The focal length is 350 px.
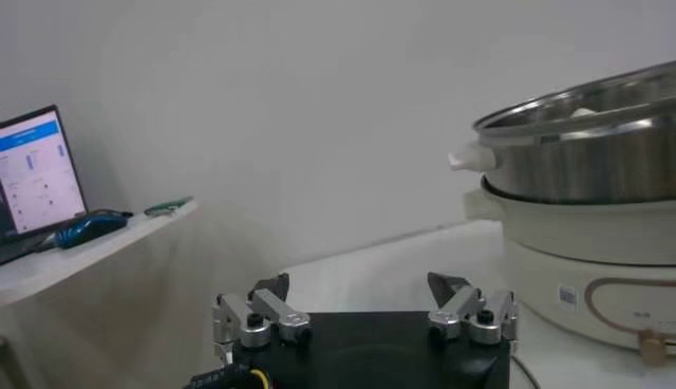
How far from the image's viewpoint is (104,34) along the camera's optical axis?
0.733 metres

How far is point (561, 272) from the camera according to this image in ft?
1.054

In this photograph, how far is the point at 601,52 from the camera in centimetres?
60.4

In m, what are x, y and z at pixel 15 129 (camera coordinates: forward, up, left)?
(0.733, 0.150, 0.685)

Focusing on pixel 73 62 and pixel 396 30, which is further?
pixel 73 62

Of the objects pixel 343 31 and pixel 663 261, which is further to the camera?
pixel 343 31

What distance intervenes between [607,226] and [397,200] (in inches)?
18.09

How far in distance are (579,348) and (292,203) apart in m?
0.562

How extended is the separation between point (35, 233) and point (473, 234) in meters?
0.917

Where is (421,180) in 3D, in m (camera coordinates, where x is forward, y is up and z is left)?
(0.709, 0.040, -0.170)

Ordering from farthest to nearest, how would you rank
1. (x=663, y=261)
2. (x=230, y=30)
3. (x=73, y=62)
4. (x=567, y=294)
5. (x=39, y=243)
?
1. (x=73, y=62)
2. (x=230, y=30)
3. (x=39, y=243)
4. (x=567, y=294)
5. (x=663, y=261)

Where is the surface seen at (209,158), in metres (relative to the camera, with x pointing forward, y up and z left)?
(0.765, 0.093, 0.283)

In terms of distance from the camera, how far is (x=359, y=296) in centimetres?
55.1

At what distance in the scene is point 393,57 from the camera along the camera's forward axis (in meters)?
0.660

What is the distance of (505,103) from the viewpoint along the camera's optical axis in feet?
2.131

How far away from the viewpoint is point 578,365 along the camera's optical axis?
0.310 m

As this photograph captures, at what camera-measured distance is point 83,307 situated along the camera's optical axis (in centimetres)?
91.5

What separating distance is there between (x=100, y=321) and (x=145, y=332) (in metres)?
0.129

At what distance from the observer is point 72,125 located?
794 mm

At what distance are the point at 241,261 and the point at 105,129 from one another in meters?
0.431

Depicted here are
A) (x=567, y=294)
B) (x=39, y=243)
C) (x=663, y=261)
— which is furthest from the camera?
(x=39, y=243)

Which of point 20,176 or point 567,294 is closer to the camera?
point 567,294

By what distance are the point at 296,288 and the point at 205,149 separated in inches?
14.33
